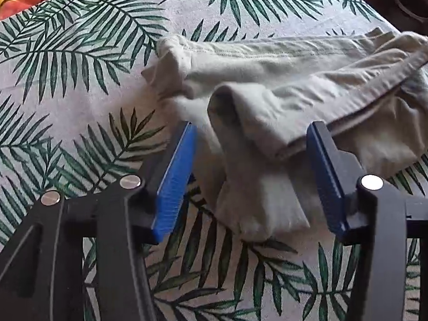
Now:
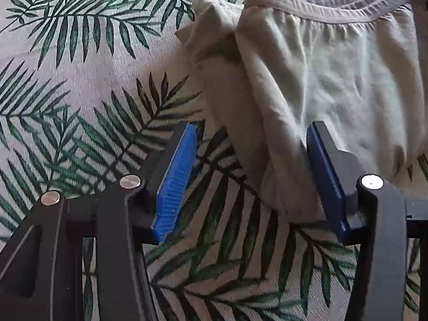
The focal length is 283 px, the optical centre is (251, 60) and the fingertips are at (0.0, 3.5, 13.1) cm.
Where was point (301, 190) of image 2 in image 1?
[257, 211]
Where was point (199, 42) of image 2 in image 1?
[161, 82]
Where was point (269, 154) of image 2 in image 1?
[226, 180]
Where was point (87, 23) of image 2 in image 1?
[65, 60]
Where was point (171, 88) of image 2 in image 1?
[139, 122]
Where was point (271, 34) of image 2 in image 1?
[226, 74]
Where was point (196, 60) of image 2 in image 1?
[159, 99]
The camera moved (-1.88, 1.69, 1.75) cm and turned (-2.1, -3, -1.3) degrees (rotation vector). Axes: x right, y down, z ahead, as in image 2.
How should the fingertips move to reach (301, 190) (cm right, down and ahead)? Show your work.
In image 1: (257, 211)
Lens distortion: too large to triangulate
Estimated depth ≈ 11.0 cm
Right of the camera ≈ 2.2 cm
Down from the camera ≈ 5.5 cm
Offset = (right, down, depth) − fingertips = (2.2, 5.5, 11.0) − (0.0, 3.5, 13.1) = (2.2, 2.0, -2.1) cm
Between the fingers? maybe
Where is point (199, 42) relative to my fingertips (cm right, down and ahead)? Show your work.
In image 1: (161, 82)
Lens distortion: too large to triangulate
Estimated depth ≈ 15.7 cm
Right of the camera = (x − centre x) × depth ÷ focal length = (199 − 251) × 15.7 ÷ 283 = -2.9 cm
Down from the camera = (y − centre y) × depth ÷ focal length = (42 − 60) × 15.7 ÷ 283 = -1.0 cm
Offset = (right, down, depth) − fingertips = (-2.9, -1.0, 15.7) − (0.0, 3.5, 13.1) = (-2.9, -4.5, 2.6) cm
Between the fingers? no
